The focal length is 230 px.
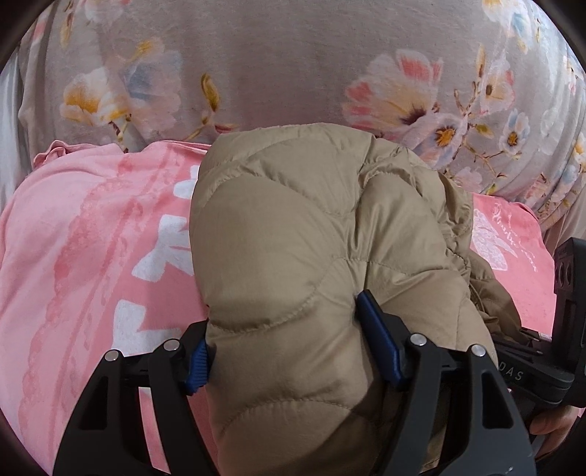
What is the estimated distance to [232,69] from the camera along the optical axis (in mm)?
267

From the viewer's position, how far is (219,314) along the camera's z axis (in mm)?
93

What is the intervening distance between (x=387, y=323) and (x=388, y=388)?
0.093 ft

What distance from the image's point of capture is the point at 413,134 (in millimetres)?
363

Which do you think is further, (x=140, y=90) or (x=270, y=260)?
(x=140, y=90)

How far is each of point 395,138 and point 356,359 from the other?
417 mm

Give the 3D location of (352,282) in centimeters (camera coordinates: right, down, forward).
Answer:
(3.0, 2.2, 10.8)

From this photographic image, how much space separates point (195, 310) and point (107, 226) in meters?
0.178

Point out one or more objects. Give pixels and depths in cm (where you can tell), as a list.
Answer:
- tan quilted puffer jacket [293,238]: 10.5 cm
- pink blanket [84,256]

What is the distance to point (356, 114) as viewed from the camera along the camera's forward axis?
1.091 feet

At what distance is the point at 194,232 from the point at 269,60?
0.952 ft

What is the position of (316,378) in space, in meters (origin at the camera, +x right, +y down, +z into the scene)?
(0.009, 0.052, 0.072)

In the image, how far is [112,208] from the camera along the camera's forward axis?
243 millimetres

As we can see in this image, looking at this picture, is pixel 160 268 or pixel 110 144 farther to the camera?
pixel 110 144

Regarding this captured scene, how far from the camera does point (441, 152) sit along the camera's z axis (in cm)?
42.0

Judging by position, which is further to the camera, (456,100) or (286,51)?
(456,100)

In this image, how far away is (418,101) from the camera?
0.300m

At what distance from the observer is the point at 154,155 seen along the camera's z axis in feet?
1.125
